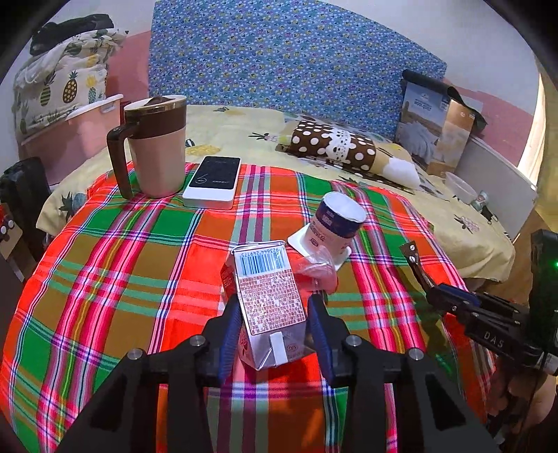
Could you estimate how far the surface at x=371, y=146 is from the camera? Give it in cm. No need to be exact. 62 cm
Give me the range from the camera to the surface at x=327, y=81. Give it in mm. 976 mm
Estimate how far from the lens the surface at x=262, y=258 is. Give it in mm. 123 mm
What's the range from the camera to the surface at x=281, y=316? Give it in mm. 111 mm
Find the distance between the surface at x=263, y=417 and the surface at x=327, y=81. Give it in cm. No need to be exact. 142 cm
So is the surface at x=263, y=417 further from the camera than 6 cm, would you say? yes
